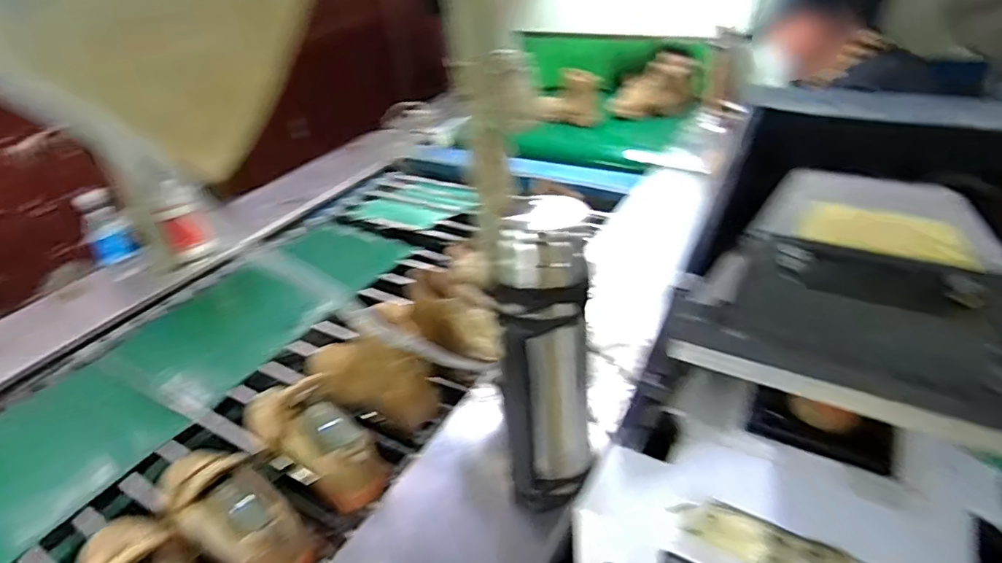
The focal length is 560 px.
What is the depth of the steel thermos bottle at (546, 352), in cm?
65.9
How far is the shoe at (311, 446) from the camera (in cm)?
84.1
